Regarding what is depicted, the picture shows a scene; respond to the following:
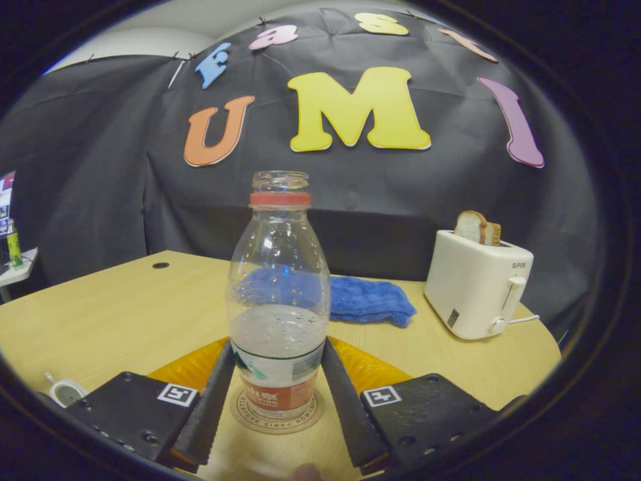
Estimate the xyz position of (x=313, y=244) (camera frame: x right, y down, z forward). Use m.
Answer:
(-0.004, 0.002, 0.112)

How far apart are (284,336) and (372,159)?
48.2 cm

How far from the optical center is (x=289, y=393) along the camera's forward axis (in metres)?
0.107

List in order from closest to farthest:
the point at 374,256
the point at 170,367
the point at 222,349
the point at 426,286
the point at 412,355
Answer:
1. the point at 170,367
2. the point at 222,349
3. the point at 412,355
4. the point at 426,286
5. the point at 374,256

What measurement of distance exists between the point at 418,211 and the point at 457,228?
106mm

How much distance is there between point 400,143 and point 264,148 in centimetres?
38.4

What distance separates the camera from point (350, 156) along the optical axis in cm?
48.7

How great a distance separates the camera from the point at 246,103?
0.592 m

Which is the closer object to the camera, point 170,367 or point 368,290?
point 170,367

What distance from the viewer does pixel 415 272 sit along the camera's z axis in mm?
508

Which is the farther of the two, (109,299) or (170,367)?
(109,299)

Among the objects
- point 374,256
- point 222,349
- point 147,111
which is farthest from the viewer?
point 147,111

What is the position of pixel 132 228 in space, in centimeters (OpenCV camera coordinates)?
(-95.4, -7.8, 78.9)

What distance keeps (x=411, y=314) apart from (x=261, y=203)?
34.0 centimetres

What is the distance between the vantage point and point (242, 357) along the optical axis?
0.101 metres

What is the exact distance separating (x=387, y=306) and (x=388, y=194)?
278mm

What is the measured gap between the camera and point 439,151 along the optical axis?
0.403 meters

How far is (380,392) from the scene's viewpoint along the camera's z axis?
6.6 centimetres

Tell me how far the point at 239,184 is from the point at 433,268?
593mm

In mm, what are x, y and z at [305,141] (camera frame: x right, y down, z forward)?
(-29, -303, 522)

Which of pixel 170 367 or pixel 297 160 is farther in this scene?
pixel 297 160

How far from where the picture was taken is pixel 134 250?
80.7 centimetres

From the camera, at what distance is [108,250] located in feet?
2.180
